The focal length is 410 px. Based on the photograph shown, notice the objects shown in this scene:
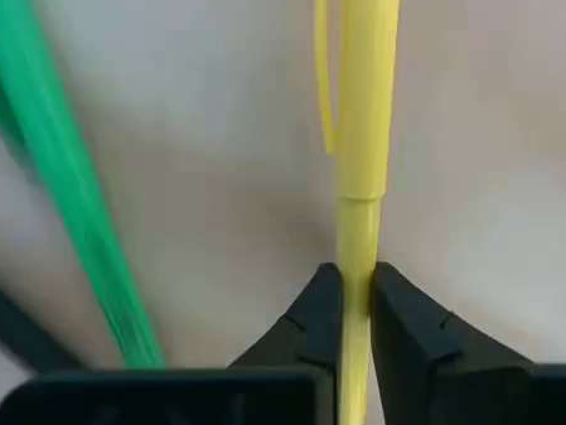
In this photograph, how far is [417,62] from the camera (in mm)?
110

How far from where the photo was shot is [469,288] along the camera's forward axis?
0.417ft

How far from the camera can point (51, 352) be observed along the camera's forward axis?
0.415 feet

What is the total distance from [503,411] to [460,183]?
0.09 meters

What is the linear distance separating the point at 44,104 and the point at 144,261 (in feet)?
0.16

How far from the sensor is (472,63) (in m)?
0.11

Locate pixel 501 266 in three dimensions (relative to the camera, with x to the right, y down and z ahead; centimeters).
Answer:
(7.1, 1.8, 12.5)

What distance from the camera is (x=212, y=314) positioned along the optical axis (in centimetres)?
12.7

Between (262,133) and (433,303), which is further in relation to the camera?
(262,133)

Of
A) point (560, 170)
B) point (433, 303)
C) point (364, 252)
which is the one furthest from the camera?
point (560, 170)

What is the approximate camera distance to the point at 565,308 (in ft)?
0.43

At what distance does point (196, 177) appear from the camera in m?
0.12

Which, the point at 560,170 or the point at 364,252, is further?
the point at 560,170

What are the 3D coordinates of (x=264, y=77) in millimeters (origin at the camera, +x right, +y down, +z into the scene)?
(-5, -36, 111)

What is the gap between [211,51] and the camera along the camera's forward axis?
0.11m

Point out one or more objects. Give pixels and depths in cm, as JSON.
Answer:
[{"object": "yellow pen", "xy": [358, 130], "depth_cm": 9.0}, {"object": "clip", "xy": [323, 68], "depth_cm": 10.9}]

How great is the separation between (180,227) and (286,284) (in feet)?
0.12

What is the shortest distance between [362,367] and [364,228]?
0.128ft
